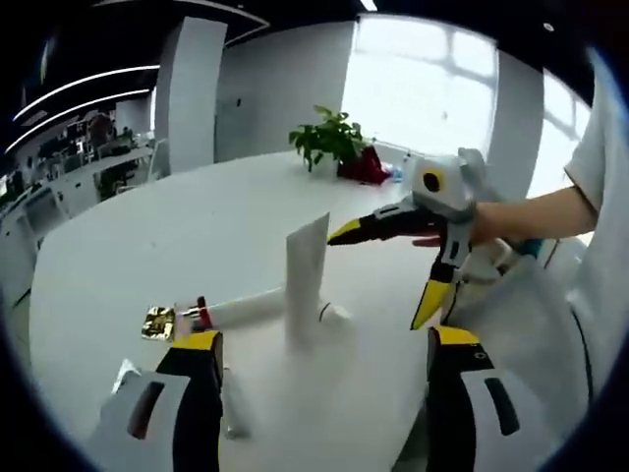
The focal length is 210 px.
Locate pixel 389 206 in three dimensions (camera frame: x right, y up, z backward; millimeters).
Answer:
(94, 39, -264)

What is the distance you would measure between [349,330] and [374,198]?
0.657m

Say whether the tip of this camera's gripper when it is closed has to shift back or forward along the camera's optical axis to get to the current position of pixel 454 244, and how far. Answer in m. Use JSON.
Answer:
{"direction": "forward", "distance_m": 0.063}

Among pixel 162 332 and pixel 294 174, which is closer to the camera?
pixel 162 332

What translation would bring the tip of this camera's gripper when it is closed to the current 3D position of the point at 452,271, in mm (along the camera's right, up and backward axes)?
(129, 17, -42)

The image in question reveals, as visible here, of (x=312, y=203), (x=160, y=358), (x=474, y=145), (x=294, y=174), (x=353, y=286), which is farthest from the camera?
(x=474, y=145)

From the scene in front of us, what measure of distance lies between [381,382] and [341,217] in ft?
1.577

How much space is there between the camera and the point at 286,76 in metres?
2.227

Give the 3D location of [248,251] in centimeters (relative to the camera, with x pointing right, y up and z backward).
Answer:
(-15.3, -3.3, -43.1)

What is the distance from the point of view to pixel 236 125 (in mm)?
2889

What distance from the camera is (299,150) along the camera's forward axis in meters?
1.022

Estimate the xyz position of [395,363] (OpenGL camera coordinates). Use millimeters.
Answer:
(111, -184, -247)

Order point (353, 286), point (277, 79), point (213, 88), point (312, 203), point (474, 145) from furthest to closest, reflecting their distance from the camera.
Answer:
1. point (277, 79)
2. point (213, 88)
3. point (474, 145)
4. point (312, 203)
5. point (353, 286)

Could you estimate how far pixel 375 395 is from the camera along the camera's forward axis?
7.97 inches

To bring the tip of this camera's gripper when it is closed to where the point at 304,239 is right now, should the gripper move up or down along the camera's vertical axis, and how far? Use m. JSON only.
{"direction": "up", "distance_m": 0.048}

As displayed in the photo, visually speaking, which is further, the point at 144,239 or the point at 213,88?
the point at 213,88

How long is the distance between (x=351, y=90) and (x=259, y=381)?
8.812 ft

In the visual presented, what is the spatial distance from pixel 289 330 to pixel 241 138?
11.283 feet

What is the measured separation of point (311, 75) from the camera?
210.9 cm

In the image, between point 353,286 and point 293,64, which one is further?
point 293,64

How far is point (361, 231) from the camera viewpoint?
0.853 ft

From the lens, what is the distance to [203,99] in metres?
2.036

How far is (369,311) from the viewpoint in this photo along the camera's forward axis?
1.092ft

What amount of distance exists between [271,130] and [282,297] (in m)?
2.950

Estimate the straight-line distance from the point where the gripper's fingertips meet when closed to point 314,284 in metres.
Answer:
0.079

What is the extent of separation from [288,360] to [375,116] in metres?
2.485

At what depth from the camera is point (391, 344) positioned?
27.5cm
